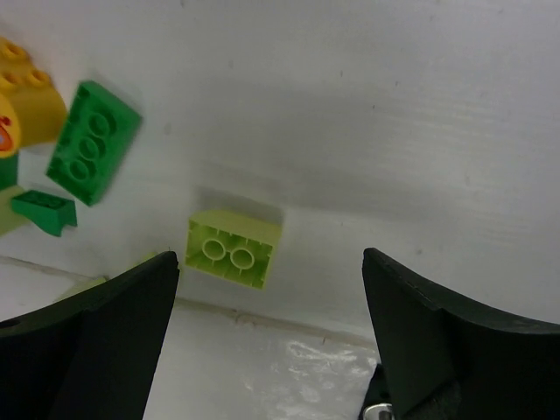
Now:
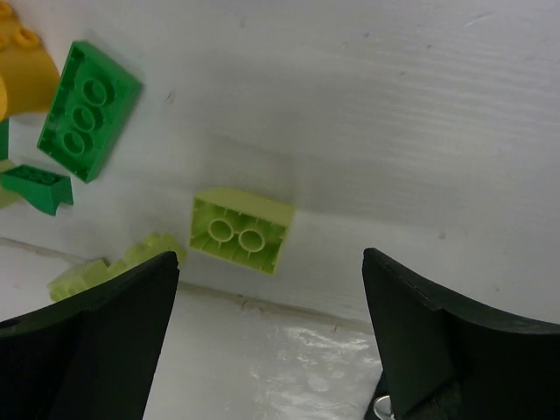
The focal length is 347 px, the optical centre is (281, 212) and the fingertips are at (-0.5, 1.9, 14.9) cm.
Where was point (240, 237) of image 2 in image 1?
[231, 255]
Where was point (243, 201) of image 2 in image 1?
[234, 223]
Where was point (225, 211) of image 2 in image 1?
[218, 232]
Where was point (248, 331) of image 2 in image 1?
[242, 344]
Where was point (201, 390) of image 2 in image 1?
[198, 402]
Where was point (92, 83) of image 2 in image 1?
[96, 117]
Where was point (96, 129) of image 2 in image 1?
[99, 158]
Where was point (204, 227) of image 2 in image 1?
[198, 246]
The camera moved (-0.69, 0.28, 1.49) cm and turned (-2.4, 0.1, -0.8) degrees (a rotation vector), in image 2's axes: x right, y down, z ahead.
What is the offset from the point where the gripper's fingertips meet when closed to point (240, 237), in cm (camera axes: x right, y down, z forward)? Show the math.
Same point in image 1: (231, 255)
Lens distortion: small
Without the rotation = (231, 255) rotated by (2.4, -0.1, 0.8) degrees = (230, 240)
Shift in x = 230 - 240 = -10 px
Pixels from centre = 230 - 281 = -51 px
Depth = (focal length × move right - pixels from centre × move ahead) / shift = (347 × (-0.69) - (-51) × 1.49) / (-10) = (-239.43 - (-75.99)) / (-10) = -163.44 / (-10) = 16.3 cm
Right of the camera = (x - centre x) × depth / focal length = (240 - 281) × 16.3 / 347 = -1.9 cm
Down from the camera = (y - centre y) × depth / focal length = (237 - 212) × 16.3 / 347 = 1.2 cm
Offset = (right, down, depth) - fingertips = (-1.9, 1.2, 16.3) - (-0.5, 1.9, 14.9) = (-1.4, -0.7, 1.4) cm
Between the fingers? maybe
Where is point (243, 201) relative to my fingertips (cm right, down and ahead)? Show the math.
Same point in image 1: (234, 223)
Lens distortion: small
Without the rotation = (234, 223) rotated by (2.4, -0.1, 0.8) degrees = (233, 208)
Shift in x = 233 - 243 = -10 px
Pixels from centre = 233 - 281 = -48 px
Depth = (focal length × move right - pixels from centre × move ahead) / shift = (347 × (-0.69) - (-48) × 1.49) / (-10) = (-239.43 - (-71.52)) / (-10) = -167.91 / (-10) = 16.8 cm
Right of the camera = (x - centre x) × depth / focal length = (243 - 281) × 16.8 / 347 = -1.8 cm
Down from the camera = (y - centre y) × depth / focal length = (201 - 212) × 16.8 / 347 = -0.5 cm
Offset = (right, down, depth) - fingertips = (-1.8, -0.5, 16.8) - (-0.5, 1.9, 14.9) = (-1.3, -2.4, 1.9) cm
Between the fingers? no
